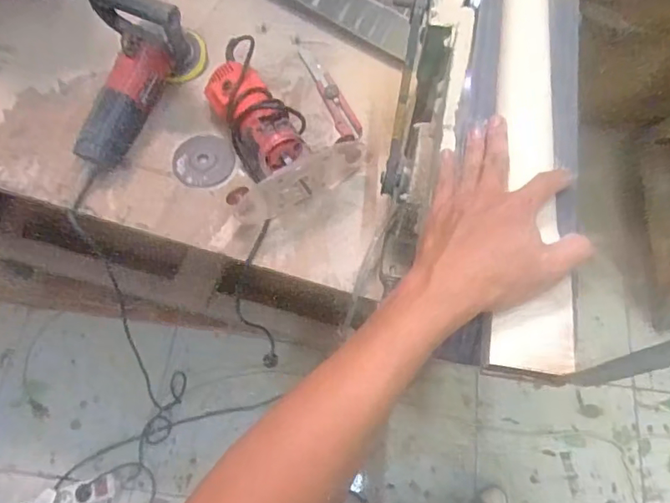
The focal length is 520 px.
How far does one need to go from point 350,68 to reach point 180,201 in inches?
13.49

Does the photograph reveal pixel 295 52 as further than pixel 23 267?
No

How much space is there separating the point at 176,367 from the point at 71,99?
0.745 m

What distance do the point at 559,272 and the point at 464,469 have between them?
1.041m

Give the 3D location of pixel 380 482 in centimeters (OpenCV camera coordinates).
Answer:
(10.8, 54.7, 123.5)

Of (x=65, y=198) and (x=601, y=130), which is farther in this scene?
(x=601, y=130)

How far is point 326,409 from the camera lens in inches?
12.09

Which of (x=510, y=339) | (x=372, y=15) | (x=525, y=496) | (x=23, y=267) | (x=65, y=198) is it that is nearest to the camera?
(x=510, y=339)

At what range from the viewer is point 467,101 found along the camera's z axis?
484mm

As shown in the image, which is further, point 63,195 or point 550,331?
point 63,195

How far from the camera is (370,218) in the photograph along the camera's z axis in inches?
28.62

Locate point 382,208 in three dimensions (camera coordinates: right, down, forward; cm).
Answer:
(6.7, -6.1, 73.5)

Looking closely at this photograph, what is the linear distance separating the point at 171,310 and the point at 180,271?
0.713 feet

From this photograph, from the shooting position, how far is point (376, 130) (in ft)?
2.558

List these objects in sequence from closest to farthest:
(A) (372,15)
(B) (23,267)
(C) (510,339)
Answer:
(C) (510,339) → (A) (372,15) → (B) (23,267)

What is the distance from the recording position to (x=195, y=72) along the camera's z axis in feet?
2.649

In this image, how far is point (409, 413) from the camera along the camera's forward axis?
1297mm

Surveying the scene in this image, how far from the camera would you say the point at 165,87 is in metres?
0.773

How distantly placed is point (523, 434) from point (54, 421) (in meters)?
1.144

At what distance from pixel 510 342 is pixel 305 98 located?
568 mm

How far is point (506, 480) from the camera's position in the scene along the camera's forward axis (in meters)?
1.242

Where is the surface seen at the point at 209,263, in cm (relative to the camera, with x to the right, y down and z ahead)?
(-28.7, 2.8, 119.0)

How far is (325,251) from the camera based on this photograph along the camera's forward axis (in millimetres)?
706
